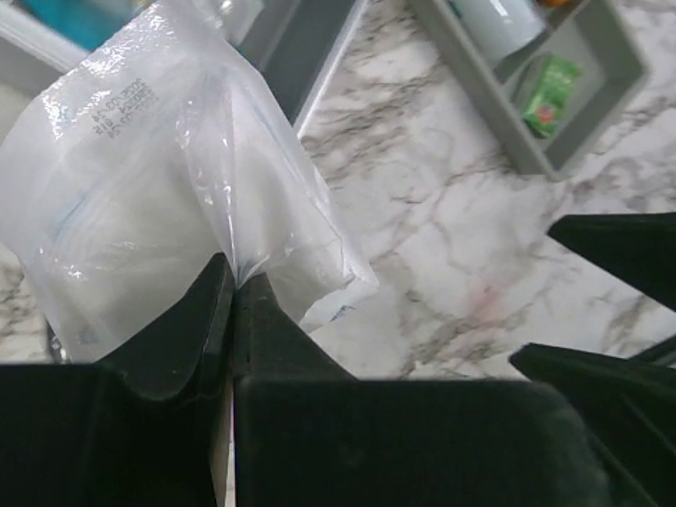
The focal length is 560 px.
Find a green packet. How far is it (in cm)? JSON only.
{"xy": [549, 83], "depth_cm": 42.6}
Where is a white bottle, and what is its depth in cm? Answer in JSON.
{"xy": [491, 3], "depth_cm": 38.5}
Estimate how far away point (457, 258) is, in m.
0.42
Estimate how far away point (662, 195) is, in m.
0.51
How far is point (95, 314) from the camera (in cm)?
14.4
